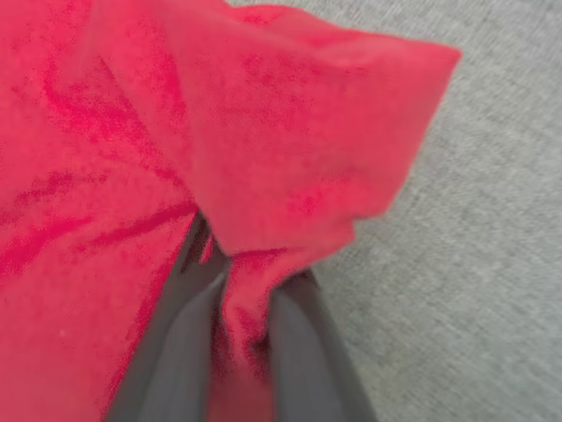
Measured from the camera, point (10,85) is 126 millimeters away.
Point (535,341) and point (334,279) sit about 52 millimeters from each other.
In this image, the depth of point (334,279) is roughly 136 millimeters.
From the lens, point (38,55) is about 125 millimeters away.
Point (28,20) lies at a distance from point (38,55) of about 12 millimeters.
